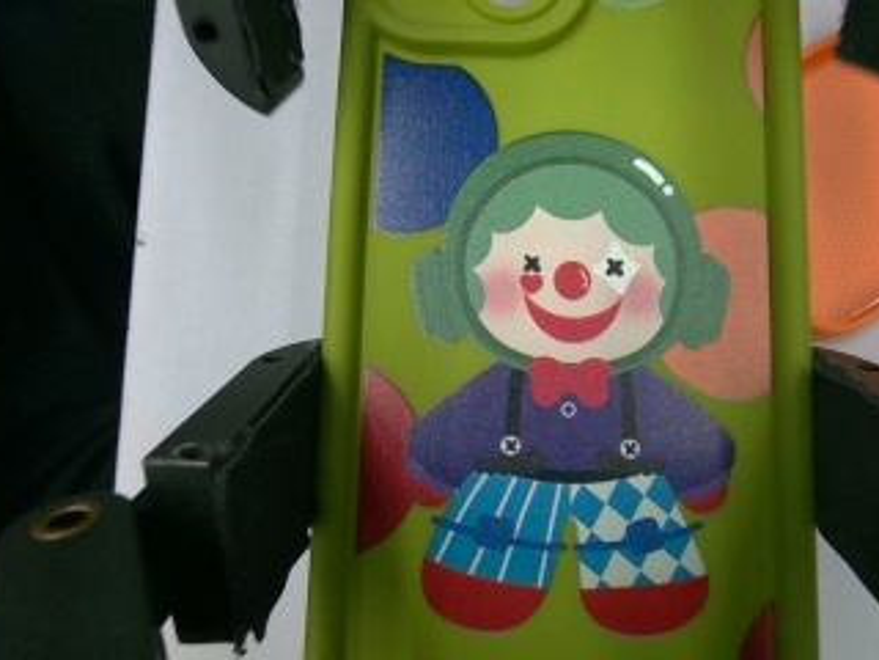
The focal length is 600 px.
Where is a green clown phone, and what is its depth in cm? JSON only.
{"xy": [567, 457], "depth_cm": 7.5}
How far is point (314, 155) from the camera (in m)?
0.177
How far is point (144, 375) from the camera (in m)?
0.165
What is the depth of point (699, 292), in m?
0.078
